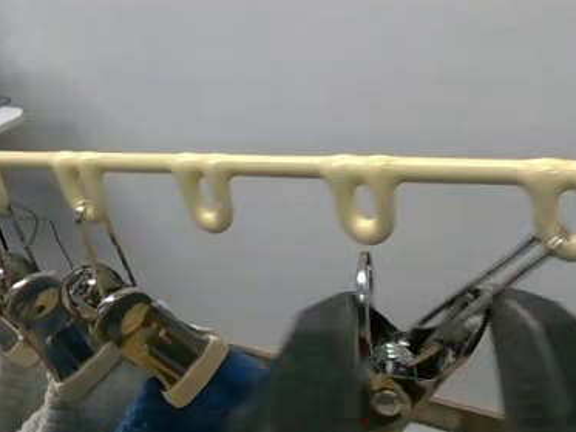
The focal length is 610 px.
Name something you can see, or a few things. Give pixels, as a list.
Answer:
- free clip (419,340)

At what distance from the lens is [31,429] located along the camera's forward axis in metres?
0.203

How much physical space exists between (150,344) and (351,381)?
0.372ft

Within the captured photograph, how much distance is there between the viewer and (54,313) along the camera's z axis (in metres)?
0.190

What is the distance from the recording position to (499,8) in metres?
0.728

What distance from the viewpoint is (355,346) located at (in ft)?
0.274

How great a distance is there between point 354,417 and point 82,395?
14.6 centimetres

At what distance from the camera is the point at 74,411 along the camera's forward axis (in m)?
0.195

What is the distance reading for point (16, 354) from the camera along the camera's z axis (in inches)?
8.33

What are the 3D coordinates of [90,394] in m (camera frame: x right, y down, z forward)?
(-0.060, 0.055, 0.193)

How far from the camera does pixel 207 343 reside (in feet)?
0.596

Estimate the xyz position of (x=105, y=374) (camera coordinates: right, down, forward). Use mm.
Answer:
(-55, 48, 190)

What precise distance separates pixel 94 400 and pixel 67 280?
38 mm

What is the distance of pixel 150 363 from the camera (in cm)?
17.7

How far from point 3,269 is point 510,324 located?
16.2 cm
